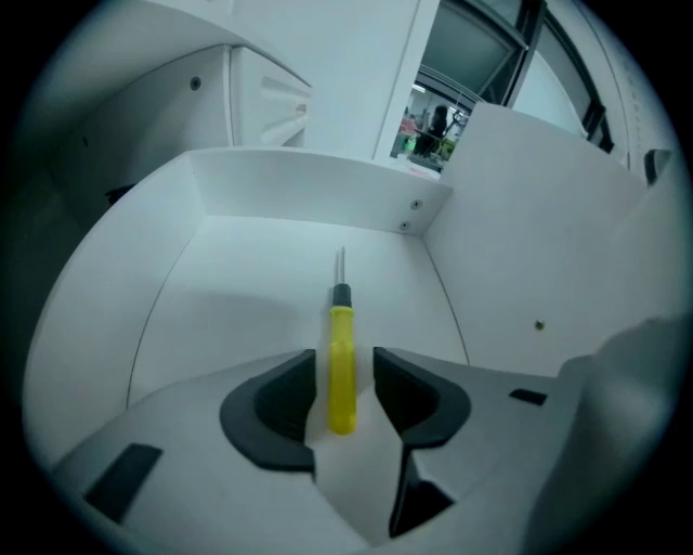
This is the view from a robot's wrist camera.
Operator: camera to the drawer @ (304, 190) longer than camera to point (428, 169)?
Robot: No
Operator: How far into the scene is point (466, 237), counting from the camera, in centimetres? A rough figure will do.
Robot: Approximately 13 cm
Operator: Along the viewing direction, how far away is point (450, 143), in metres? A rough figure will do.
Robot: Approximately 0.99 m
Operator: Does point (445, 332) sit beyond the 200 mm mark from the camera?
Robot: No
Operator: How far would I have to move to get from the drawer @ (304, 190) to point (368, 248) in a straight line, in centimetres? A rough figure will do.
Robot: Approximately 9 cm
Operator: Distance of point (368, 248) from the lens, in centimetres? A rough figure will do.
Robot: Approximately 17 cm
